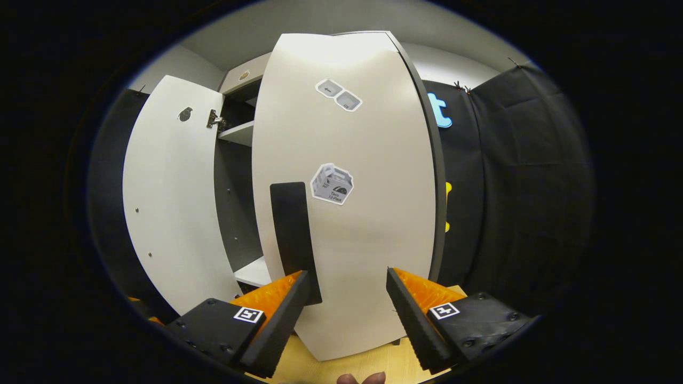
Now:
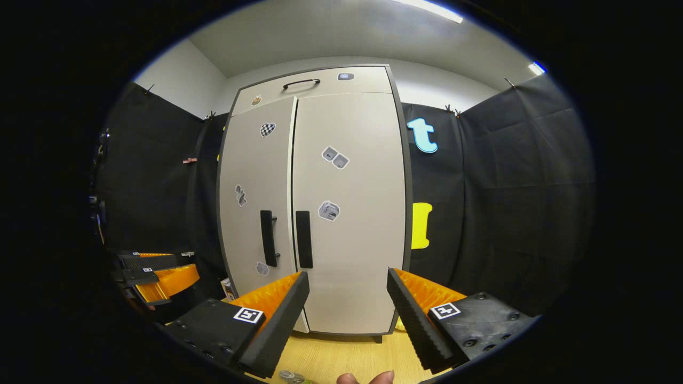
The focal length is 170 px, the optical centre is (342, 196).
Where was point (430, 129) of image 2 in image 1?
[442, 104]
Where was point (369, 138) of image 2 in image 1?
[379, 93]
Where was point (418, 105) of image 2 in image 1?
[427, 81]
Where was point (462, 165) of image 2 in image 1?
[478, 142]
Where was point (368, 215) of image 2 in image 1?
[387, 190]
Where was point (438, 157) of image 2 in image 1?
[453, 132]
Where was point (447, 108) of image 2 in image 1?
[456, 84]
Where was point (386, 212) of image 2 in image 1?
[411, 184]
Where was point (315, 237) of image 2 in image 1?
[317, 222]
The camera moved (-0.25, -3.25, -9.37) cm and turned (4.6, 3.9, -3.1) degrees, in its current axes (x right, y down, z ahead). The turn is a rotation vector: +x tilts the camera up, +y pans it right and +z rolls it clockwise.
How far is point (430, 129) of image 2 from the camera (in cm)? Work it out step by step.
Same point in image 1: (442, 104)
Lens distortion: too large to triangulate
Depth by eye ≈ 94.4 cm
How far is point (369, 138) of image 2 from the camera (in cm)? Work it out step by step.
Same point in image 1: (379, 93)
Lens distortion: too large to triangulate
Depth by eye ≈ 34.9 cm
